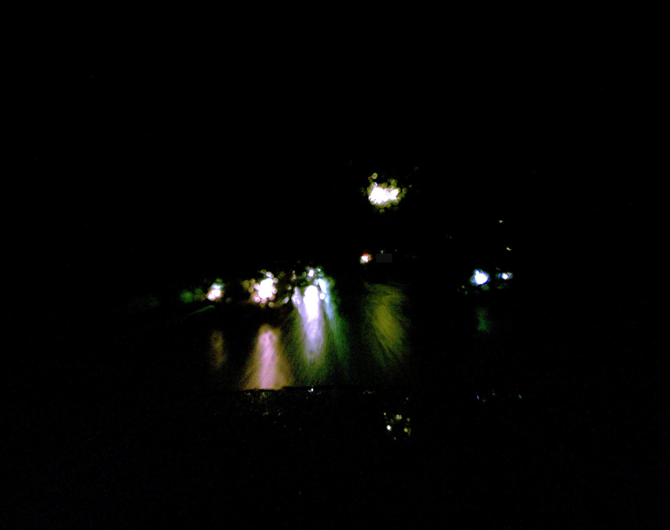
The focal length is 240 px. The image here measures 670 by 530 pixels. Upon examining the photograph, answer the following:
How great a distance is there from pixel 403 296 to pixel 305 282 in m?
7.60

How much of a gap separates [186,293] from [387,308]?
7.56m

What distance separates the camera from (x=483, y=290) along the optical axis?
28.7 ft

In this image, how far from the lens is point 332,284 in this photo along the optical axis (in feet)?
58.1

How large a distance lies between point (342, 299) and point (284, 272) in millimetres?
3034

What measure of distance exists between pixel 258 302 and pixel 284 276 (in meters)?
2.33

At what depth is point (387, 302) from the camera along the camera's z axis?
9.20 m

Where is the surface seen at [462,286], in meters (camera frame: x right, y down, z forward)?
(4.75, 0.69, 8.83)

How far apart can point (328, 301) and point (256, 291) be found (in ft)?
12.4

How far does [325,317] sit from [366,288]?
7.48 meters

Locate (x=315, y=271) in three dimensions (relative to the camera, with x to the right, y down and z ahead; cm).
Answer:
(-156, 27, 1742)

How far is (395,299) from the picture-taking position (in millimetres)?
9973

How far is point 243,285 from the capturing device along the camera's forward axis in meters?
6.99

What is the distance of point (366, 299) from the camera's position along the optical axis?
10.3 m

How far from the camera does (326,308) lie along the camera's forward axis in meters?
8.62

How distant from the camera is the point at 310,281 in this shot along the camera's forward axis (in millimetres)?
17524

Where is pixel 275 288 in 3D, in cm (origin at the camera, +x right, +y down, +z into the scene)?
(-199, 69, 768)

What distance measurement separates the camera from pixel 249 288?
22.6ft
